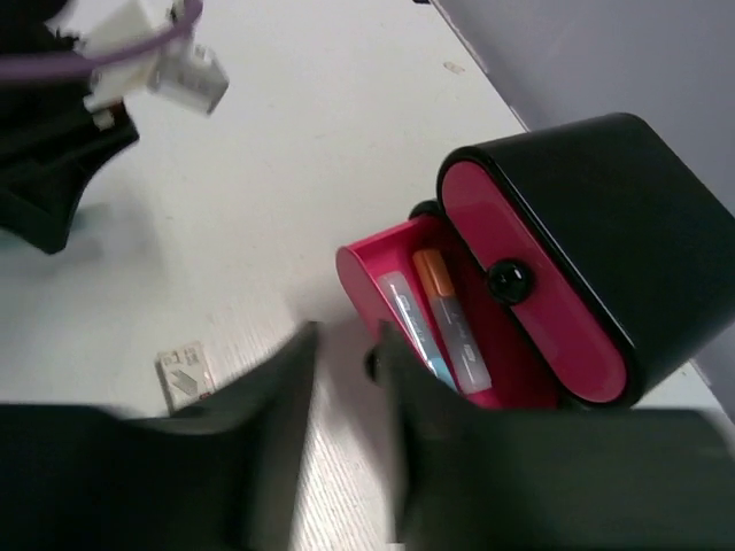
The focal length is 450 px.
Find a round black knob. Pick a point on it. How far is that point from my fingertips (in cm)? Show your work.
Where the fingertips would meet: pixel (348, 332), depth ≈ 14.9 cm
Round black knob: pixel (509, 276), depth ≈ 27.3 cm
Ahead = object depth − fingertip depth = 27.3 − 14.9 = 12.4 cm
Right of the fingertips ≈ 9.2 cm
Down from the fingertips ≈ -2.0 cm
Straight-line distance = √(ahead² + right² + down²) = √(12.4² + 9.2² + (-2.0)²) = 15.6 cm
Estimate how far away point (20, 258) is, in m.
0.34
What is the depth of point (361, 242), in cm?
32.4
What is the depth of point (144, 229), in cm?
38.5
